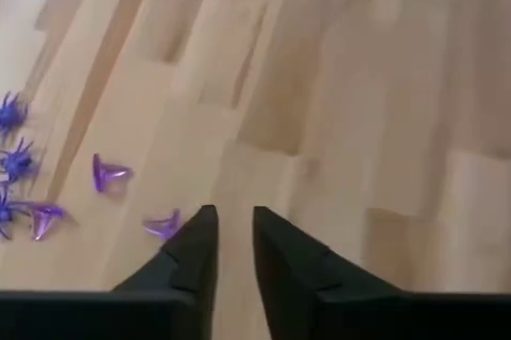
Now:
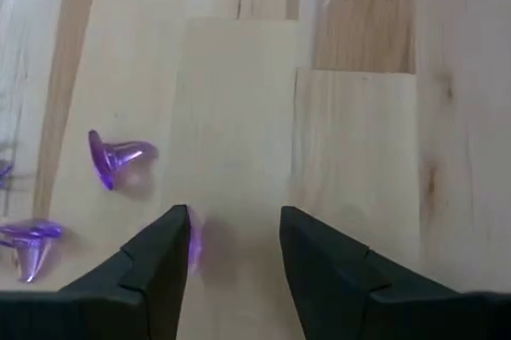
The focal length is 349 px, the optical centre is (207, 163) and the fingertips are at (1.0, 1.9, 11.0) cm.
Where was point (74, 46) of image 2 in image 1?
[94, 97]
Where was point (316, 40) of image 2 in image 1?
[244, 124]
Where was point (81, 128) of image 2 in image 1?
[88, 151]
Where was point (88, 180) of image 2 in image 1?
[86, 184]
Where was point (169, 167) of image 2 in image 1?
[139, 185]
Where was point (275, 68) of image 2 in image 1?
[215, 137]
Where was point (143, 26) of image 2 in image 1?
[141, 94]
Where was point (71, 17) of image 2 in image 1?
[96, 78]
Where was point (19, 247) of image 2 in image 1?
[36, 217]
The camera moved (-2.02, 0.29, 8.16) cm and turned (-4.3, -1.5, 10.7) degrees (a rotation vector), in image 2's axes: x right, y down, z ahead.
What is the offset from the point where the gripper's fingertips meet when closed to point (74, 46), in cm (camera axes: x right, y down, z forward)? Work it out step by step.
In image 1: (94, 97)
Lens distortion: small
Without the rotation = (94, 97) rotated by (4.3, 1.5, -10.7) degrees = (90, 92)
Shift in y = 92 − 46 = 46 px
Pixels from centre = 92 − 163 = -71 px
Depth = (focal length × move down − pixels from centre × move ahead) / shift = (349 × 0.29 − (-71) × 8.16) / 46 = (101.21 − (-579.36)) / 46 = 680.57 / 46 = 14.8 cm
Right of the camera = (x − centre x) × depth / focal length = (74 − 207) × 14.8 / 349 = -5.6 cm
Down from the camera = (y − centre y) × depth / focal length = (46 − 163) × 14.8 / 349 = -5.0 cm
From the fingertips = (right, down, depth) − fingertips = (-5.6, -5.0, 14.8) − (1.0, 1.9, 11.0) = (-6.6, -6.9, 3.8) cm
Would closing now pinch that exact spot? no
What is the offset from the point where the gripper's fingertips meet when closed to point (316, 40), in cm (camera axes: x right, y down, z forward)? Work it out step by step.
In image 1: (244, 124)
Lens distortion: small
Without the rotation = (244, 124) rotated by (4.3, 1.5, -10.7) degrees = (243, 90)
Shift in x = 243 − 316 = -73 px
Pixels from centre = 243 − 207 = 36 px
Depth = (focal length × move right − pixels from centre × move ahead) / shift = (349 × (-2.02) − 36 × 8.16) / (-73) = (-704.98 − 293.76) / (-73) = -998.74 / (-73) = 13.7 cm
Right of the camera = (x − centre x) × depth / focal length = (316 − 207) × 13.7 / 349 = 4.3 cm
Down from the camera = (y − centre y) × depth / focal length = (40 − 163) × 13.7 / 349 = -4.8 cm
From the fingertips = (right, down, depth) − fingertips = (4.3, -4.8, 13.7) − (1.0, 1.9, 11.0) = (3.3, -6.7, 2.7) cm
Would closing now pinch that exact spot? no
